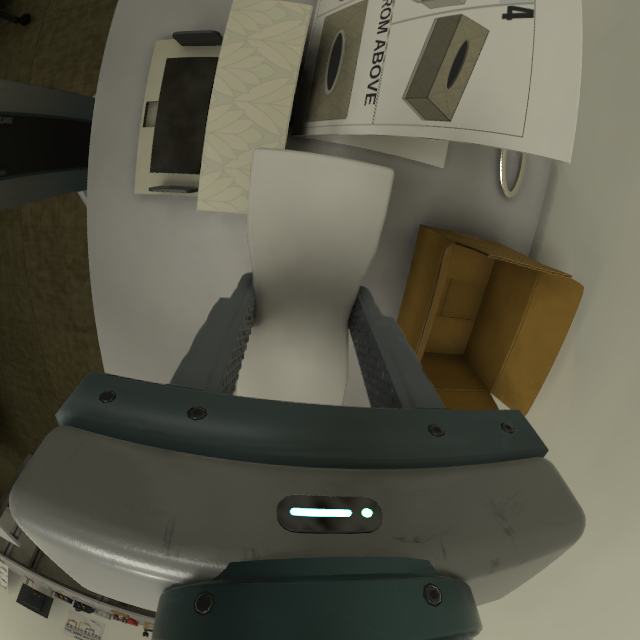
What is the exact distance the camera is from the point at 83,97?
0.456m

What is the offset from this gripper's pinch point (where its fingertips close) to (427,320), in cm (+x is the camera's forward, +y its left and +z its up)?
(7.4, -10.7, -1.6)

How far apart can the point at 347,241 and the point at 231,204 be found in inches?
5.63

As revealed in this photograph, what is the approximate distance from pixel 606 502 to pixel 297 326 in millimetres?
396

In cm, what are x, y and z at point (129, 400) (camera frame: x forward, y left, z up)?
(6.7, 4.6, -1.9)

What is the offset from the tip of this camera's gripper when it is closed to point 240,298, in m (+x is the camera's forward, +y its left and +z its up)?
(-0.050, 0.030, -0.004)

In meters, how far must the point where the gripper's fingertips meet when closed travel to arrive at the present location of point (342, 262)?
0.044

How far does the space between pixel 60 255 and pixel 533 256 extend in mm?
1621

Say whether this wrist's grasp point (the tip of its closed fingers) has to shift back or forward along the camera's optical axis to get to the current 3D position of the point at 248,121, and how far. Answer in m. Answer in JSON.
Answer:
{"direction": "forward", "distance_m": 0.024}

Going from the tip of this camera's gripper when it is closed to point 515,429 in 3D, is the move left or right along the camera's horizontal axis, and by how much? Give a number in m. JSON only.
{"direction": "right", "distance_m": 0.066}

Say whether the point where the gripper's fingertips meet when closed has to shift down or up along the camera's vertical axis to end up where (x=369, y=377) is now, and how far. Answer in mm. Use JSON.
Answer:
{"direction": "down", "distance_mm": 40}

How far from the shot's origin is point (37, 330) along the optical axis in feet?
4.024

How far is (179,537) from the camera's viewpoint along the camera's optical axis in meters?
0.041

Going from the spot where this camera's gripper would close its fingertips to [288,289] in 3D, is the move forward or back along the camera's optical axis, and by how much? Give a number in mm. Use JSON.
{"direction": "back", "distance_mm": 29}

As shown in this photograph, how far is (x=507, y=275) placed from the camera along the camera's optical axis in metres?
0.386

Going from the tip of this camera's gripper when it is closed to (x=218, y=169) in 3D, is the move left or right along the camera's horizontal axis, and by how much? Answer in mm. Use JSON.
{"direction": "left", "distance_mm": 76}

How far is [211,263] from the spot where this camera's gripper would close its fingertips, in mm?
242

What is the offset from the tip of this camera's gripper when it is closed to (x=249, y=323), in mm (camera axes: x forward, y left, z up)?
(-44, 26, -17)

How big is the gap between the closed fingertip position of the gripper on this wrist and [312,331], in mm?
28

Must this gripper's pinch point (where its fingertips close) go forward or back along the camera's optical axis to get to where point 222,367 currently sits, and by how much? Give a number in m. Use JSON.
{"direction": "back", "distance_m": 0.102}
